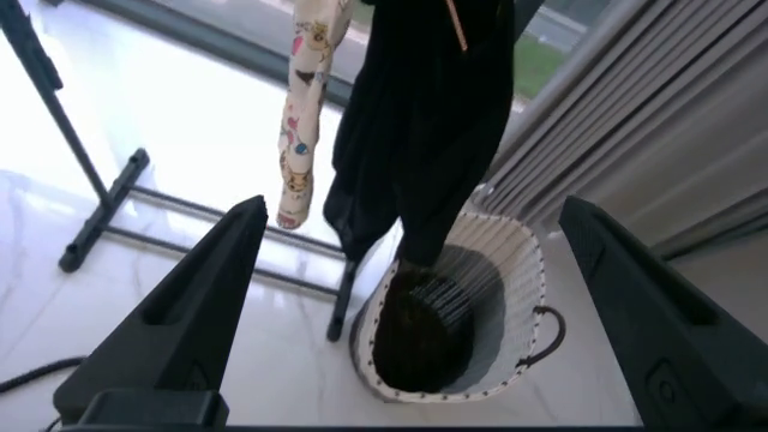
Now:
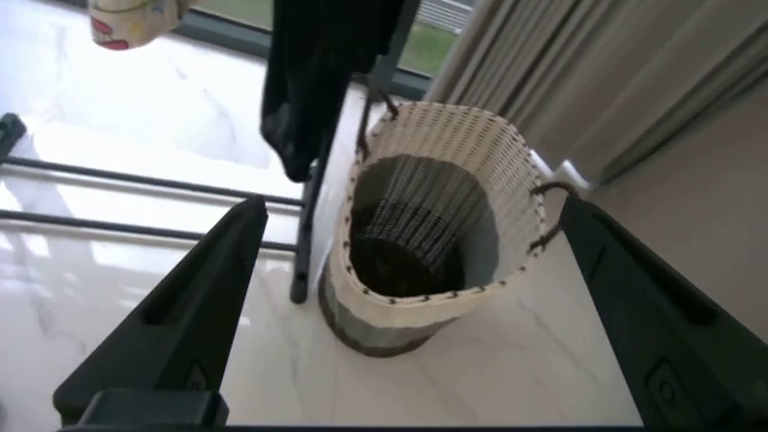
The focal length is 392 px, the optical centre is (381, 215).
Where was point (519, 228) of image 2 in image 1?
[519, 334]
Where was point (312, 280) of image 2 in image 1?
[347, 322]
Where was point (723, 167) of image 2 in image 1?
[746, 292]
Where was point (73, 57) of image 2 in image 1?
[190, 98]
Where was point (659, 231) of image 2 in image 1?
hidden
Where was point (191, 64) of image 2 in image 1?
[279, 112]
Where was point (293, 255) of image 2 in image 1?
[335, 298]
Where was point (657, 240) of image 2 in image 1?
hidden
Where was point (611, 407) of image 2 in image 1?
out of view
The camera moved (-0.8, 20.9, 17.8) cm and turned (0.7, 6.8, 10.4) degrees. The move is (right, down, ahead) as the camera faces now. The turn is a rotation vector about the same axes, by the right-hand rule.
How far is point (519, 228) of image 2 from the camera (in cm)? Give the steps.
In image 1: (519, 334)
Lens distortion: small
Corrected for the turn = (519, 334) rotated by (-0.7, -6.8, -10.4) degrees = (488, 313)
Disparity in y = 313 - 228 = 85 px
Pixels from centre = 313 - 215 = 98 px
Depth = (focal length * move down - pixels from centre * move ahead) / disparity = (392 * 20.9 - 98 * 17.8) / 85 = (8192.8 - 1744.4) / 85 = 6448.4 / 85 = 75.9 cm
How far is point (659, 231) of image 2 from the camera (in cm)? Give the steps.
In image 1: hidden, so can't triangulate
Estimated depth ≈ 131.8 cm
